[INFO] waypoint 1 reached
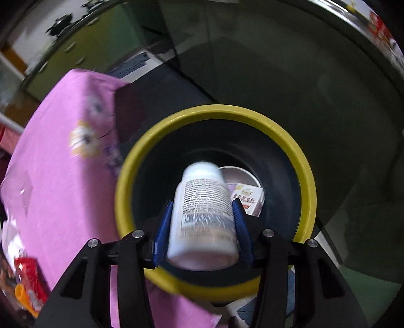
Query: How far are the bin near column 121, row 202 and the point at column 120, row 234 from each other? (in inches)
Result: 1.6 inches
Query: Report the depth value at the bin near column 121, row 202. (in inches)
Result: 6.6 inches
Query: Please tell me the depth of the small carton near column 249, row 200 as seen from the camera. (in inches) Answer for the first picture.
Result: 9.9 inches
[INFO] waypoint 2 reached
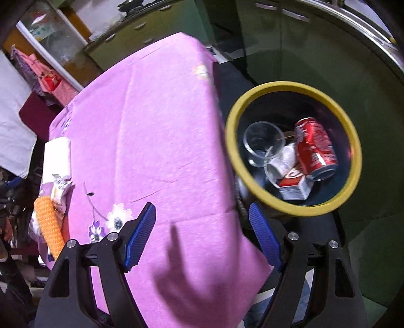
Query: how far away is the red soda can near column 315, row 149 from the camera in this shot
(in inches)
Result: 8.2 inches
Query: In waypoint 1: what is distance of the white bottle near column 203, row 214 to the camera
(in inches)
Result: 3.6 inches
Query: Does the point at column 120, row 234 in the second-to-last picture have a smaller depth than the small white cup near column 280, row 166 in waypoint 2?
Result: Yes
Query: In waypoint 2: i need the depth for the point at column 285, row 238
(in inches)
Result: 2.7 inches
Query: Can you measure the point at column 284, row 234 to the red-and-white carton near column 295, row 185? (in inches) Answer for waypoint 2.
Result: 8.0 inches
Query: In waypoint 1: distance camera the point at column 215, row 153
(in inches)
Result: 9.9 inches
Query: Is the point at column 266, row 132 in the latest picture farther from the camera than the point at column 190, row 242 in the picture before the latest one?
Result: Yes
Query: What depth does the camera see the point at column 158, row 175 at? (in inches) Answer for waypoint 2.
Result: 6.9 inches
